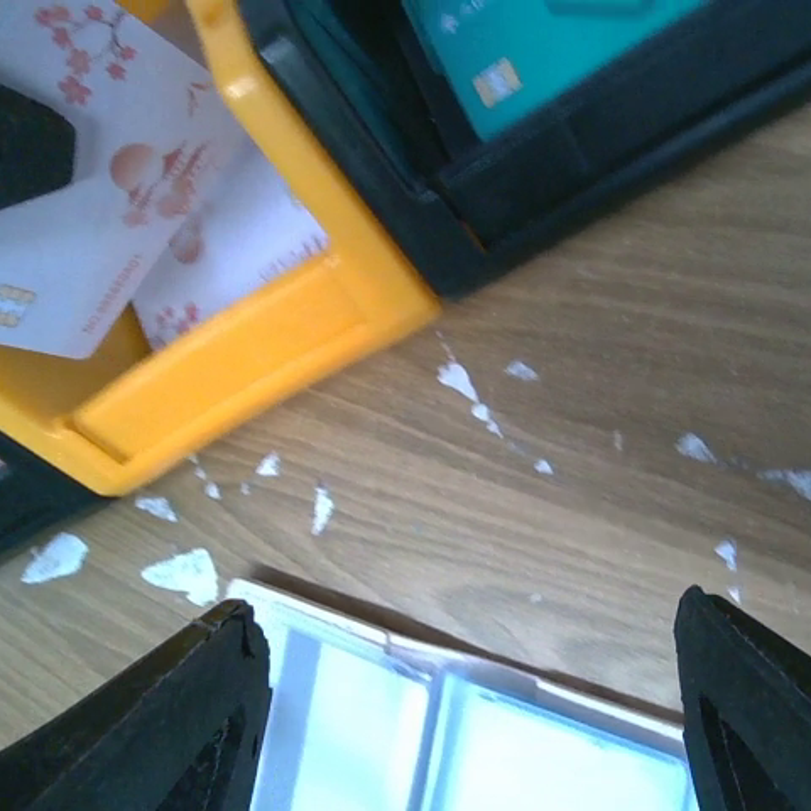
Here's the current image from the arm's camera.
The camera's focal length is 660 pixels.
Q: The white card at column 39, row 274 within 0.21 metres of the fingers' ends? (yes/no)
A: yes
